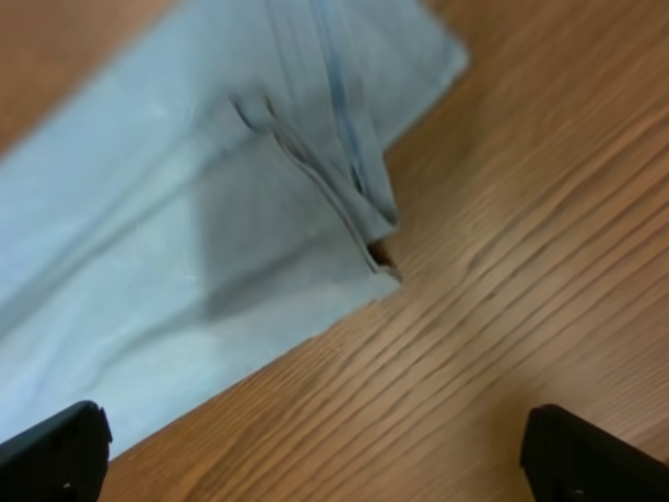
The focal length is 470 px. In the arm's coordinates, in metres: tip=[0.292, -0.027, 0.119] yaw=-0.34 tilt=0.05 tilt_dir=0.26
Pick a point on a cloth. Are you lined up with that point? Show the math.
Cloth: pixel (144, 256)
Where the gripper would land: (305, 228)
Gap right in the picture ≈ -0.073 m
Gap up in the picture ≈ -0.013 m
Picture right, in the arm's axes = (cos(yaw), sin(yaw)) = (cos(-0.34), sin(-0.34)) = (0.943, -0.333)
Picture up, in the arm's axes = (-sin(yaw), cos(yaw)) = (0.333, 0.943)
Move = gap right * picture right + gap up * picture up = -0.073 * (0.943, -0.333) + (-0.013) * (0.333, 0.943) = (-0.073, 0.012) m
New position = tip + move = (0.292, -0.027) + (-0.073, 0.012) = (0.219, -0.015) m
Length of the move = sqrt((-0.073)^2 + 0.012^2) = 0.074 m
Lined up (within 0.02 m)? 0.074 >= 0.02, so no
